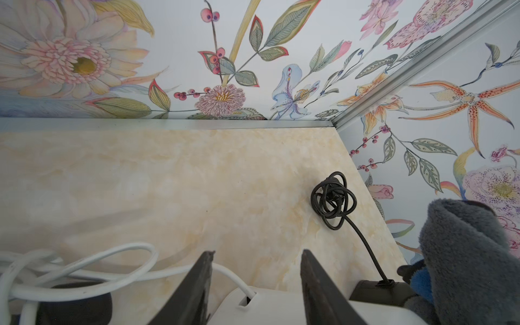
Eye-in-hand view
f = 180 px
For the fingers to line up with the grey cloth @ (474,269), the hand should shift 126 mm right.
